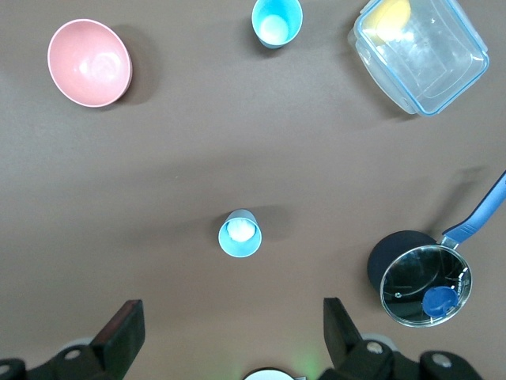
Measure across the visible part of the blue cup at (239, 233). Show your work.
Physical size ≈ 8.4 cm
Edges: (226, 220), (256, 250)
Size in pixels = √((256 - 226)² + (250 - 220)²) = 42 px
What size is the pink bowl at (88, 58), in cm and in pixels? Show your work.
Physical size ≈ 13.4 cm
Edges: (61, 91), (116, 35)
Size in pixels = √((116 - 61)² + (91 - 35)²) = 78 px
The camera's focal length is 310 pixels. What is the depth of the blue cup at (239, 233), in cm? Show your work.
Distance = focal length × physical size / size in pixels = 310 × 8.4 / 42 = 62.0 cm
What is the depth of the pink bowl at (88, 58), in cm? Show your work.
Distance = focal length × physical size / size in pixels = 310 × 13.4 / 78 = 53.3 cm
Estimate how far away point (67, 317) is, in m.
0.677
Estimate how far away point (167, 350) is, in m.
0.699
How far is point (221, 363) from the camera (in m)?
0.709
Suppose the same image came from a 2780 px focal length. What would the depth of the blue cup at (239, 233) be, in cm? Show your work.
Distance = focal length × physical size / size in pixels = 2780 × 8.4 / 42 = 556.0 cm
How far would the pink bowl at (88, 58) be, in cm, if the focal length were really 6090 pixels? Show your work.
Distance = focal length × physical size / size in pixels = 6090 × 13.4 / 78 = 1046.2 cm
